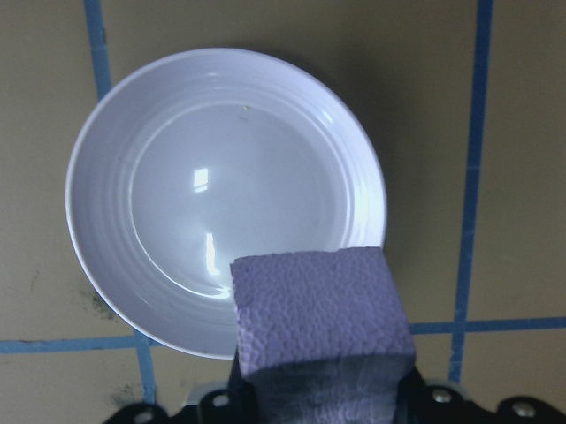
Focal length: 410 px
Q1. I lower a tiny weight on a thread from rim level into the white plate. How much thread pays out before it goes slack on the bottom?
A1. 0.9 inches

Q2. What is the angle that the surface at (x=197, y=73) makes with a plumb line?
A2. 49 degrees

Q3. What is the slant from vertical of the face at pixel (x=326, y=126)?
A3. 54 degrees

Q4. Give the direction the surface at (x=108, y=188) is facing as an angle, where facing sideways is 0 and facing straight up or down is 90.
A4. 60 degrees

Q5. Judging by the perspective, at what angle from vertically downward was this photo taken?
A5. 15 degrees

